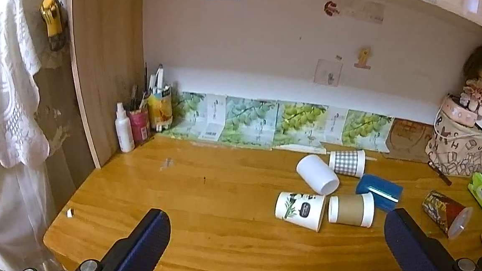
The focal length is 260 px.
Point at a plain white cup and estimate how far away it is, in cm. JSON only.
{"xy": [317, 174], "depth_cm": 55.0}
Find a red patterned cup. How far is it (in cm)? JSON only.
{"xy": [446, 213], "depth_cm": 44.8}
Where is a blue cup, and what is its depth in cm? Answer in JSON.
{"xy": [379, 187], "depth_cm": 51.9}
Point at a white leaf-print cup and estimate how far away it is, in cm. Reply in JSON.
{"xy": [300, 211], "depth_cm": 44.4}
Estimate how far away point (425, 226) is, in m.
0.485
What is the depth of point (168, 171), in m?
0.569
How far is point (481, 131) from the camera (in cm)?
60.3
